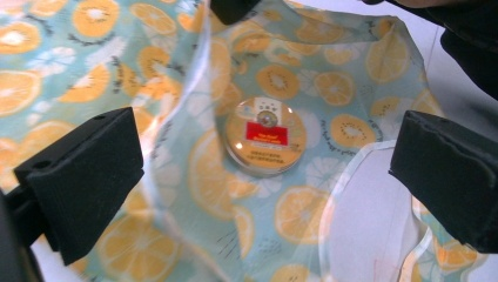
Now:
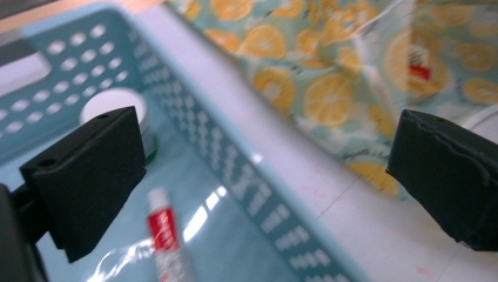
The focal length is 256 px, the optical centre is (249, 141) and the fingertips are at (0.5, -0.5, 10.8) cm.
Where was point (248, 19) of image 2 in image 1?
[34, 107]
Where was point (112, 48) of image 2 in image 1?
out of view
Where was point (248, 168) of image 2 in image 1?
out of view
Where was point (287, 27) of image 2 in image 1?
[88, 114]
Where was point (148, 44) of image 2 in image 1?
out of view
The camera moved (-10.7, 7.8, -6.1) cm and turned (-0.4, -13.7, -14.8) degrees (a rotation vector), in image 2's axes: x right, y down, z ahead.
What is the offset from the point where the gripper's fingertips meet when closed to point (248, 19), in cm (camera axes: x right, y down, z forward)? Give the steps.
Same point in image 1: (34, 107)
Lens distortion: small
Without the rotation = (34, 107) rotated by (0.4, 13.7, 14.8) degrees = (135, 71)
Disparity in x = 135 - 248 = -113 px
Pixels from centre = 135 - 249 = -114 px
Depth = (focal length * move right - pixels from centre * move ahead) / disparity = (256 * (-10.7) - (-114) * (-6.1)) / (-113) = (-2739.2 - 695.4) / (-113) = -3434.6 / (-113) = 30.4 cm
Right of the camera = (x - centre x) * depth / focal length = (248 - 249) * 30.4 / 256 = -0.1 cm
Down from the camera = (y - centre y) * depth / focal length = (19 - 141) * 30.4 / 256 = -14.5 cm
Offset = (right, down, depth) - fingertips = (-0.1, -14.5, 30.4) - (0.5, -0.5, 10.8) = (-0.6, -14.0, 19.6) cm
Is that point where the fingertips would close? no
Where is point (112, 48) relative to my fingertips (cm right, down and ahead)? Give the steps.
Same point in image 1: out of view, so can't triangulate
Estimated depth: about 20.4 cm
Right of the camera = (x - centre x) * depth / focal length = (112 - 249) * 20.4 / 256 = -10.9 cm
Down from the camera = (y - centre y) * depth / focal length = (48 - 141) * 20.4 / 256 = -7.4 cm
Offset = (right, down, depth) - fingertips = (-10.9, -7.4, 20.4) - (0.5, -0.5, 10.8) = (-11.4, -6.9, 9.6) cm
Is that point where the fingertips would close? no
